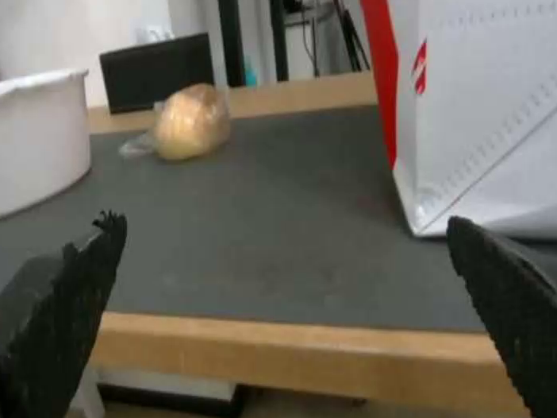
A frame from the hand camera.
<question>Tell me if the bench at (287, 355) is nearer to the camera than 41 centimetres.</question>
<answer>Yes.</answer>
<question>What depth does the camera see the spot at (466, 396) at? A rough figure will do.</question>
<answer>22 centimetres.</answer>
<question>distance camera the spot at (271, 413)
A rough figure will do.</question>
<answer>119 centimetres.</answer>
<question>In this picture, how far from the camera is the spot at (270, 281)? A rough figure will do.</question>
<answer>27 centimetres.</answer>
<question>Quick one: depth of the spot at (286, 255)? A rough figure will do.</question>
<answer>29 centimetres.</answer>
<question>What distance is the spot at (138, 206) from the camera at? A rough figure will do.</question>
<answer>40 centimetres.</answer>
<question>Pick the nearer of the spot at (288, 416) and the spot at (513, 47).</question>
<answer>The spot at (513, 47).</answer>
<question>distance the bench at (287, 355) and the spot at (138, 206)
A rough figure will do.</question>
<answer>23 centimetres.</answer>
